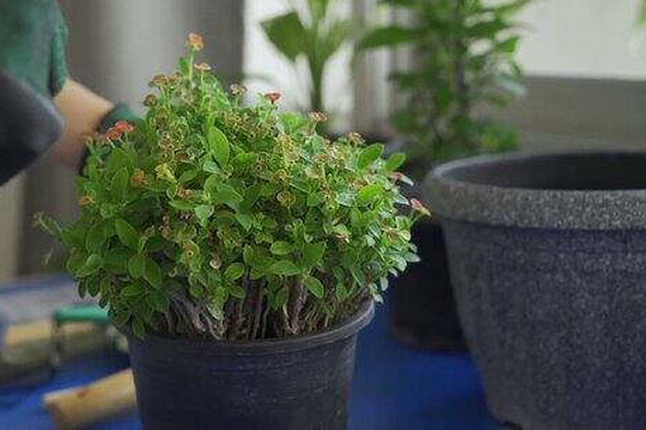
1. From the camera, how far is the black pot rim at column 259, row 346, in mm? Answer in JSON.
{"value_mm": 956}
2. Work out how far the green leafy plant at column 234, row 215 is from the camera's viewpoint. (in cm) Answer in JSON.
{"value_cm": 94.0}
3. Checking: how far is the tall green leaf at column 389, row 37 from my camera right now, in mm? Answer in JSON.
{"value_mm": 1404}
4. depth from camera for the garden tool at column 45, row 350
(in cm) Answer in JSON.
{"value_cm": 131.1}
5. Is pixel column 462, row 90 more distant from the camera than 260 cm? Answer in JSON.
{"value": false}
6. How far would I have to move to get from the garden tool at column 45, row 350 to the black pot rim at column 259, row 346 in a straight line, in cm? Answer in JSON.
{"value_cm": 41.7}
